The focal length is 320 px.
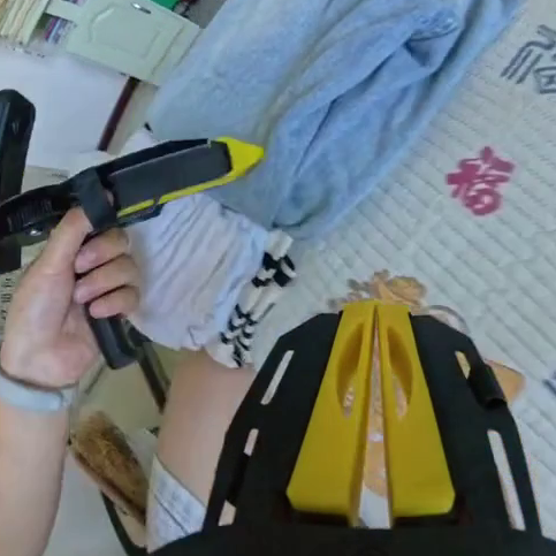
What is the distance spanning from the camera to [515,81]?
6.61 inches

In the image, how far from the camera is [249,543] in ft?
0.150

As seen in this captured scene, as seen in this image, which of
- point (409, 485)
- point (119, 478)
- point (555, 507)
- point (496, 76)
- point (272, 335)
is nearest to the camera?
point (409, 485)

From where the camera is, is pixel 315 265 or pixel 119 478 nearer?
pixel 315 265

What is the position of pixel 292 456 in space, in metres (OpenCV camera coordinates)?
(0.002, 0.039, 0.066)

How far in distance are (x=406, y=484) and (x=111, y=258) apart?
228 mm

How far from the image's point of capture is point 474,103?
0.189 metres

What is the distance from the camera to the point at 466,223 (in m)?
0.189

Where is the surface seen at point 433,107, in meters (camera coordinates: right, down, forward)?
(0.108, -0.132, 0.207)

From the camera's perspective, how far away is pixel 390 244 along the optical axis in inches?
8.90

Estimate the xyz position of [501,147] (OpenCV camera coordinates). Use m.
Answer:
(0.144, -0.094, 0.175)

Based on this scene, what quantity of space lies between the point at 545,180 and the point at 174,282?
27.6 centimetres

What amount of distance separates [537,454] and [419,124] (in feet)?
0.818

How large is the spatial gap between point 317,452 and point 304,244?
220mm

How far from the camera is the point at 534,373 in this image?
0.150 meters

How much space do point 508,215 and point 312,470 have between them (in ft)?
0.643

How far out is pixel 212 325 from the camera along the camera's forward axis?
28.2 centimetres

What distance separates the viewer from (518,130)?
6.57 inches

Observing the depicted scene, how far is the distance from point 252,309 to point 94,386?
1.223 metres

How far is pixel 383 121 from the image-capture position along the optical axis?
22.8cm

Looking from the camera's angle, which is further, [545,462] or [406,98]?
[406,98]

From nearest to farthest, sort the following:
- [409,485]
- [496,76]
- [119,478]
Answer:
[409,485] → [496,76] → [119,478]

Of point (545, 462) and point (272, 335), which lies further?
point (272, 335)
